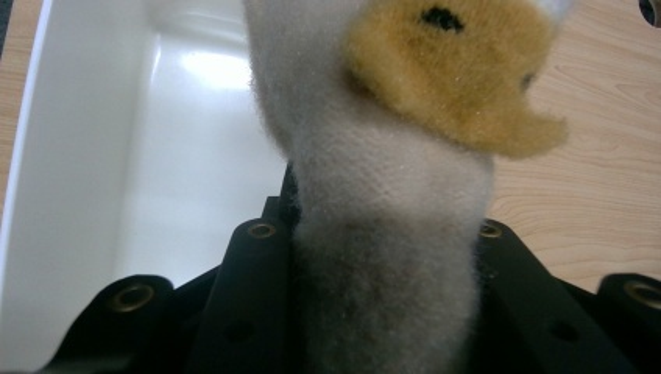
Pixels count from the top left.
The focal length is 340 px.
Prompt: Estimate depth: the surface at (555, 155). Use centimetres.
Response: Somewhere near 31.8 centimeters.

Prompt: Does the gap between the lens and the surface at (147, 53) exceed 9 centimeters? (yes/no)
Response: Yes.

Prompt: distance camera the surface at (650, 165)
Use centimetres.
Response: Somewhere near 34.9 centimeters.

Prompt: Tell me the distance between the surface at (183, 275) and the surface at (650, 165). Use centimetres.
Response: Around 45.6 centimeters, point to point.

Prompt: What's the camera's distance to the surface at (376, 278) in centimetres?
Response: It's roughly 6.2 centimeters from the lens.

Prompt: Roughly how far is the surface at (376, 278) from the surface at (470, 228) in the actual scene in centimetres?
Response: It comes to 2.1 centimeters.

